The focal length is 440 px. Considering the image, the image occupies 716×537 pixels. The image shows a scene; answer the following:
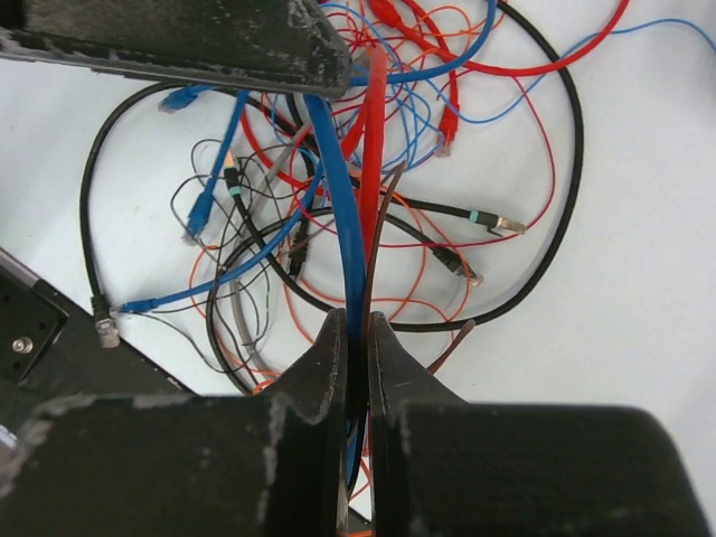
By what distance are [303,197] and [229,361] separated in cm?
14.6

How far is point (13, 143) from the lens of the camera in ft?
1.234

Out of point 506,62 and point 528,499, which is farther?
point 506,62

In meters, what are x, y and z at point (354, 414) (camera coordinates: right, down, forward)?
(-0.002, 0.035, 0.107)

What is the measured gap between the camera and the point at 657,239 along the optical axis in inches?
13.02

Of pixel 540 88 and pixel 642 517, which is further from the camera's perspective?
pixel 540 88

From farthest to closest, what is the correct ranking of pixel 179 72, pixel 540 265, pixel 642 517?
1. pixel 540 265
2. pixel 179 72
3. pixel 642 517

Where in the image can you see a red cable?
[374,145]

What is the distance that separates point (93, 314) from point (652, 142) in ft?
1.529

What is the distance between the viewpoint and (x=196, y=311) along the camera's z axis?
0.360m

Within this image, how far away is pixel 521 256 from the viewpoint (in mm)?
338

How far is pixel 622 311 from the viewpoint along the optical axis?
33.1 centimetres

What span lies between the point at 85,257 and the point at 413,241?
10.74 inches

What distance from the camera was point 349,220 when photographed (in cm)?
11.4

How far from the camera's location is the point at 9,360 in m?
0.365

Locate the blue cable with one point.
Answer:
(341,236)

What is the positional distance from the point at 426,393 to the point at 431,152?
0.952 ft

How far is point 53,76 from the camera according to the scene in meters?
0.374

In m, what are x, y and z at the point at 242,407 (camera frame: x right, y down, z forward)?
(-0.009, 0.011, 0.034)
